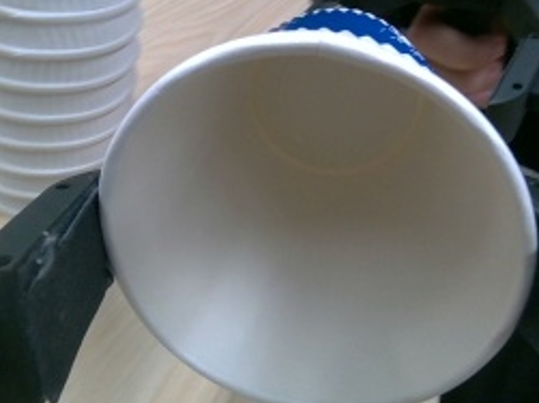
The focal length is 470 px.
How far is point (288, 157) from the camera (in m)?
0.124
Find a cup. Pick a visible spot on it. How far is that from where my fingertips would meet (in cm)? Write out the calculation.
Where the fingertips would meet: at (289, 196), depth ≈ 11.4 cm
Cup: at (316, 213), depth ≈ 11.4 cm
Ahead = object depth − fingertip depth = 11.4 − 11.4 = 0.0 cm
Right of the fingertips ≈ 0.7 cm
Down from the fingertips ≈ 0.4 cm
Straight-line distance = √(ahead² + right² + down²) = √(0.0² + 0.7² + 0.4²) = 0.8 cm
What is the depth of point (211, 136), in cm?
10.3
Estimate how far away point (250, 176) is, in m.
0.115
